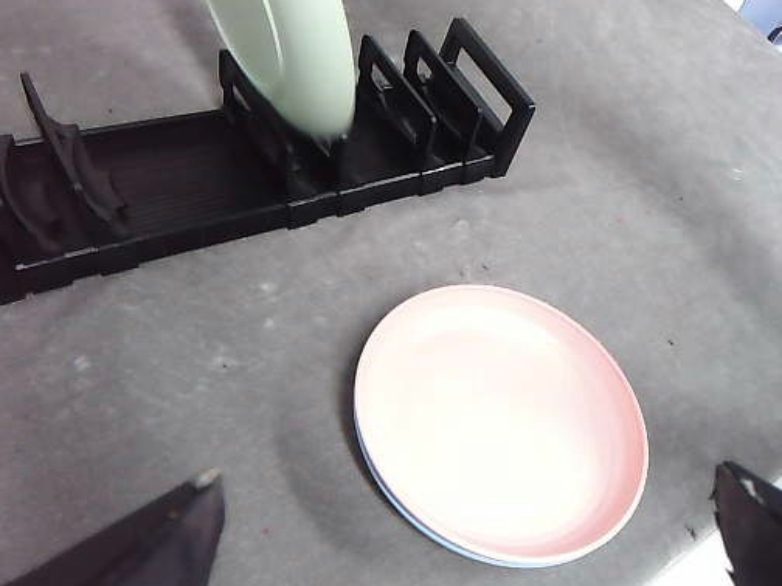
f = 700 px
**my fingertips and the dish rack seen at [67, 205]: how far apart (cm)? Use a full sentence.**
The Euclidean distance from the gripper fingertips to the dish rack seen at [67, 205] is 44.4 centimeters.

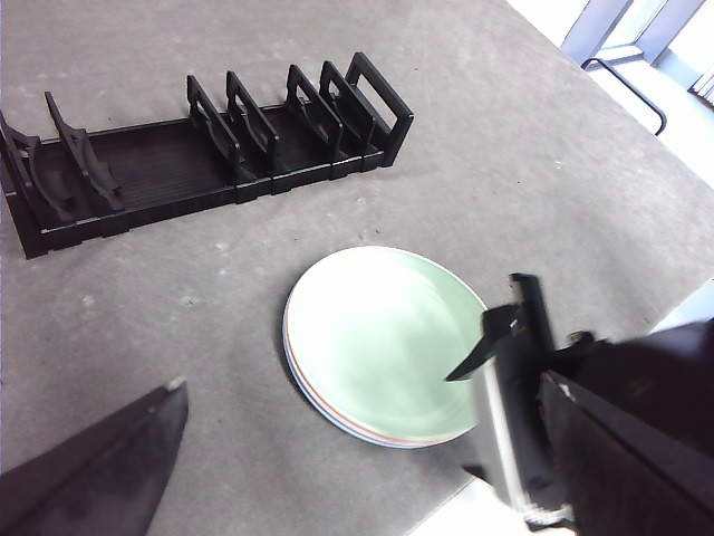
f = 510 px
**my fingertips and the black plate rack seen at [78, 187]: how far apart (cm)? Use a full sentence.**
The Euclidean distance from the gripper fingertips to the black plate rack seen at [78, 187] is 44.4 centimeters.

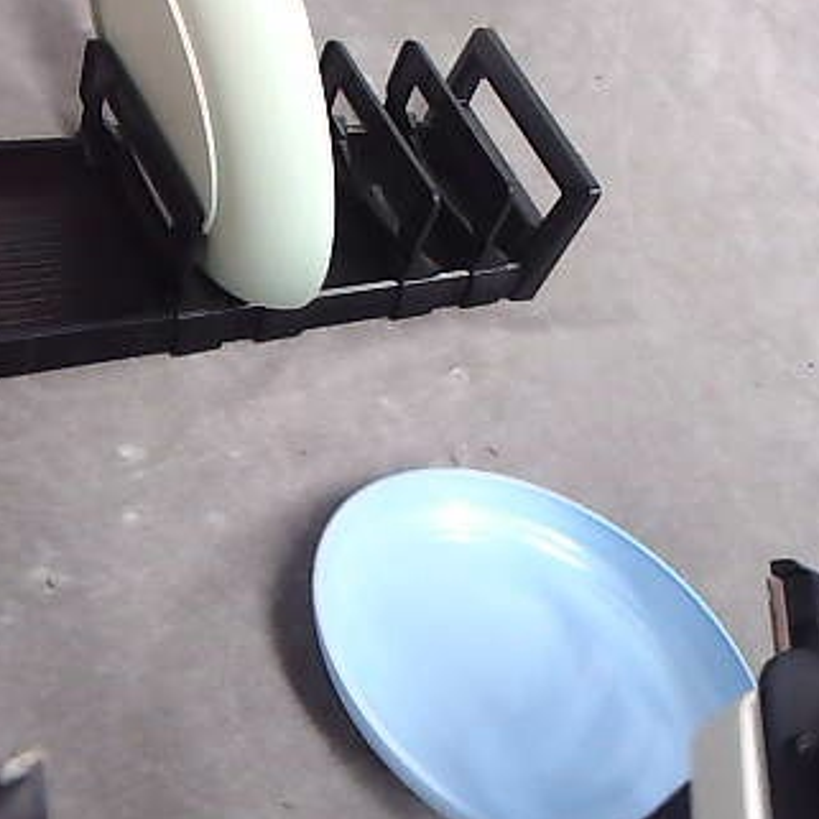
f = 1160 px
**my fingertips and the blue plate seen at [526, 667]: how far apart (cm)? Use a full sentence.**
The Euclidean distance from the gripper fingertips to the blue plate seen at [526, 667] is 36.4 centimeters.

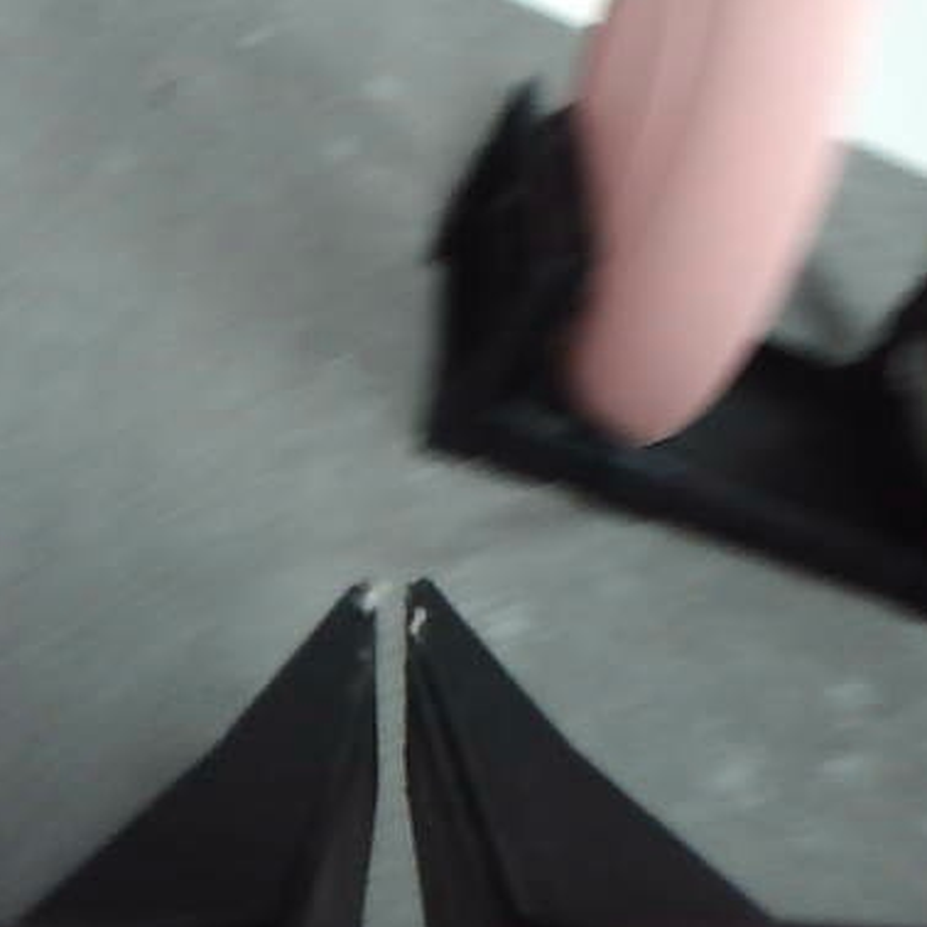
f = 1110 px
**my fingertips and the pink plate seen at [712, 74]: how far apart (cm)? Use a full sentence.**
The Euclidean distance from the gripper fingertips to the pink plate seen at [712, 74] is 18.8 centimeters.

